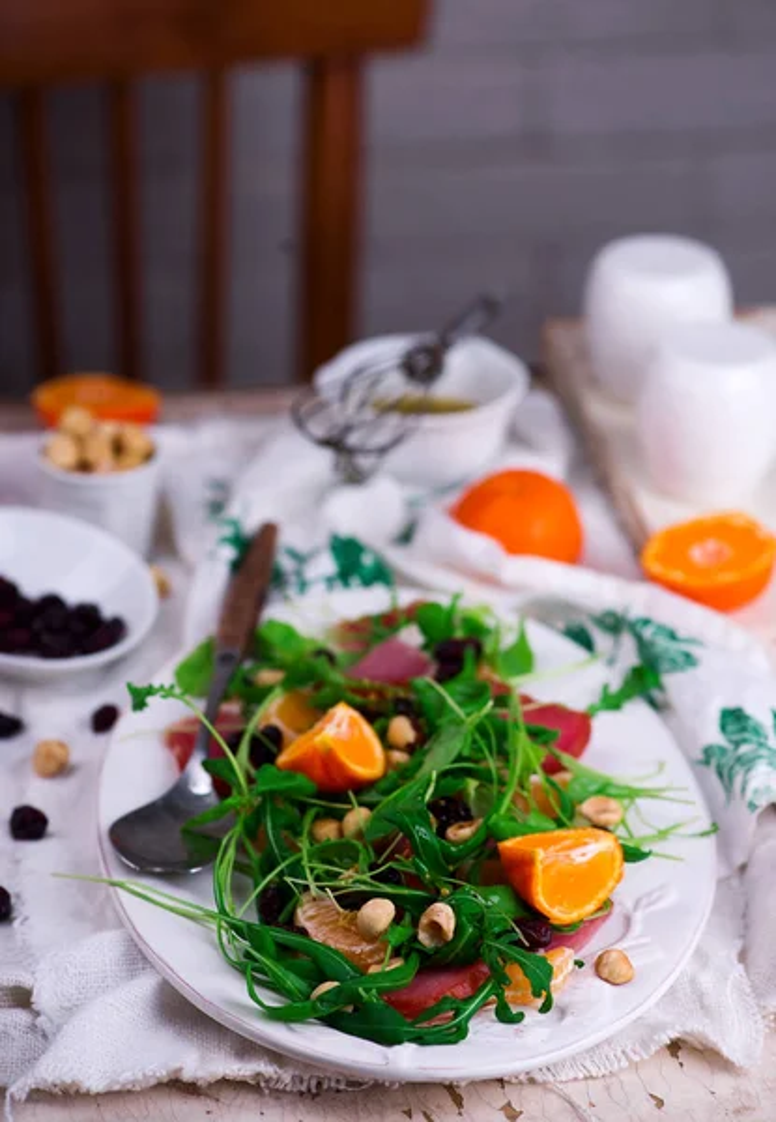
How much is the width of the metal whisk seen at column 382, row 395? (Unit: meters) Format: JSON
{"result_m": 0.05}
Width of the white plate seen at column 492, row 1046 please. (Unit: meters) Format: JSON
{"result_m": 0.26}
Does the white ceramic mug seen at column 647, row 302 measure less than 0.2 m from side to side? Format: JSON
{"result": true}
For a 0.074 m opening, is the white ceramic bowl seen at column 445, row 431 narrow enough? Format: JSON
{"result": false}
Judging by the image, how wide do you think the small bowl of nuts seen at column 101, row 475 is? (Unit: meters) Format: JSON
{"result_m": 0.07}
